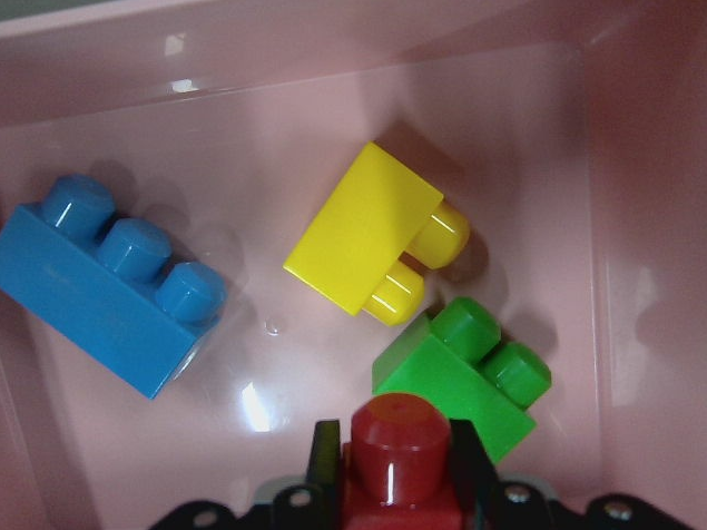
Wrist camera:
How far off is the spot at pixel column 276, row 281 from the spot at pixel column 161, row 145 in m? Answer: ~0.083 m.
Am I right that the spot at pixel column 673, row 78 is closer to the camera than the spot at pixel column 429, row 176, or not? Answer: Yes.
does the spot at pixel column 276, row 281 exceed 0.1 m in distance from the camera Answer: Yes.
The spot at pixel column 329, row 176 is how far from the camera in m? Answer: ~0.240 m.
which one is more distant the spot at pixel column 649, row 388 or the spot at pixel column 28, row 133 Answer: The spot at pixel column 28, row 133.
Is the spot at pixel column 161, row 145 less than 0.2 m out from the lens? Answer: No.
